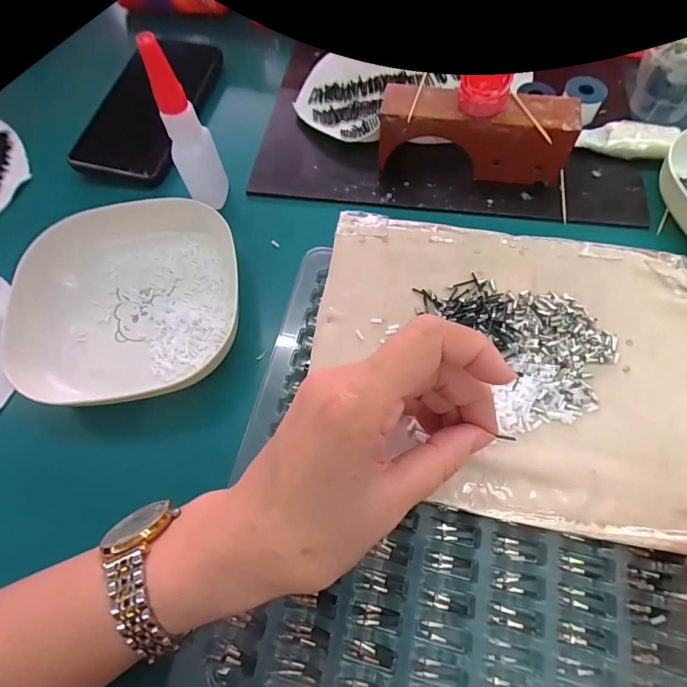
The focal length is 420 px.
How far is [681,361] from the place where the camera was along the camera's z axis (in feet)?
0.765

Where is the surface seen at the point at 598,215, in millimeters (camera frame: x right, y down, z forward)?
(185, -93, 303)

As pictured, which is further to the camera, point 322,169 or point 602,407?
point 322,169

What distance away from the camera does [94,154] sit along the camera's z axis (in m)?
0.331

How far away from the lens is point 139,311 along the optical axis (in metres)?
0.284

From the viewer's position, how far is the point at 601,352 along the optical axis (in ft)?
0.771

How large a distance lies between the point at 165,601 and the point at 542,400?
197 millimetres

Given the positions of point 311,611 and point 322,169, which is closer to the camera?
point 311,611

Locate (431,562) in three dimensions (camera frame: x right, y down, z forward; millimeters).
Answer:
(44, 110, 210)

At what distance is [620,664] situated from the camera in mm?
185

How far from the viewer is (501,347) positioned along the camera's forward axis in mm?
236

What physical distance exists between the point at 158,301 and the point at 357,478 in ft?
0.670

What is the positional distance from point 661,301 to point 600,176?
0.411ft

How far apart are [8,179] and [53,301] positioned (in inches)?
5.78

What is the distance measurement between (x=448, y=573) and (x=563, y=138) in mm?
280

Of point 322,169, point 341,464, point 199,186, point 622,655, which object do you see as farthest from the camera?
point 322,169

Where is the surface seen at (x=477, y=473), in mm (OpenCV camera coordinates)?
(68, 66, 213)

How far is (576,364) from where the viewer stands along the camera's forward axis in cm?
23.2

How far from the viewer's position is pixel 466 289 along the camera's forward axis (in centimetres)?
25.7

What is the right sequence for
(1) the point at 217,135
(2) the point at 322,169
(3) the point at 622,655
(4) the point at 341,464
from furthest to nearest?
(1) the point at 217,135
(2) the point at 322,169
(3) the point at 622,655
(4) the point at 341,464

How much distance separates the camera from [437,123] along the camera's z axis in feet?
0.941

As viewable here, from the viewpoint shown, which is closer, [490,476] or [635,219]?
[490,476]

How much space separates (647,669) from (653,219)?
27.4 cm
